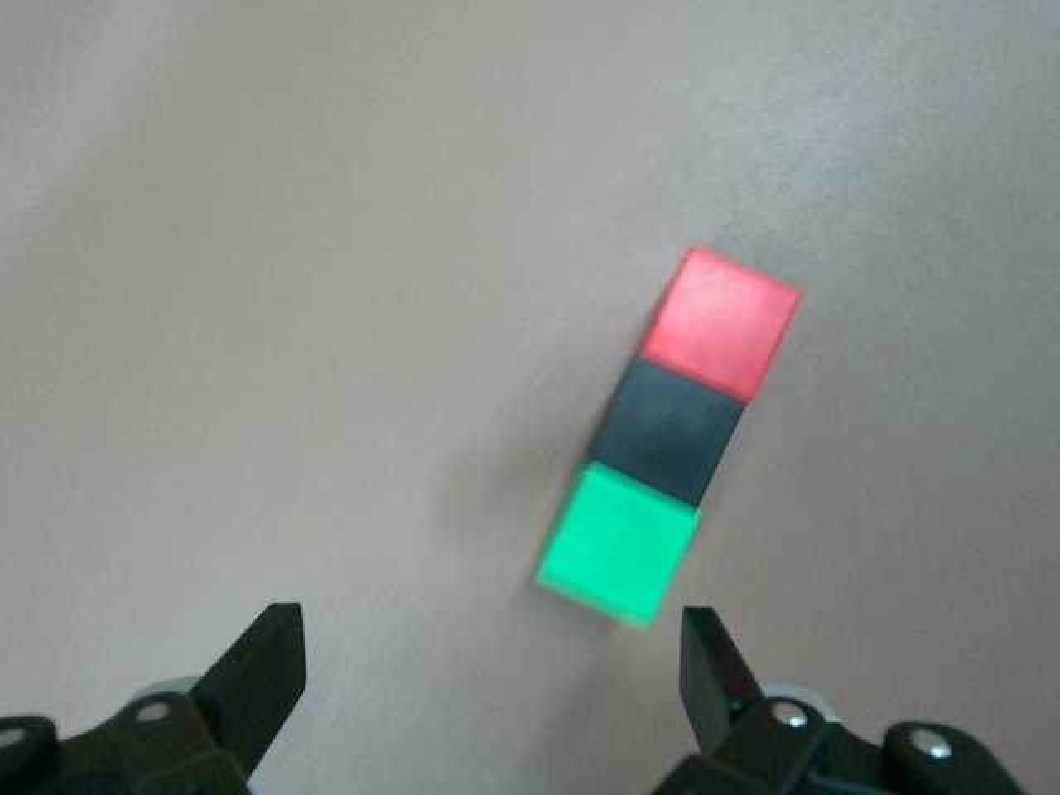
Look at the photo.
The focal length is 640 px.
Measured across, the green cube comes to 1.5 inches.
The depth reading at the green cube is 7.5 inches.
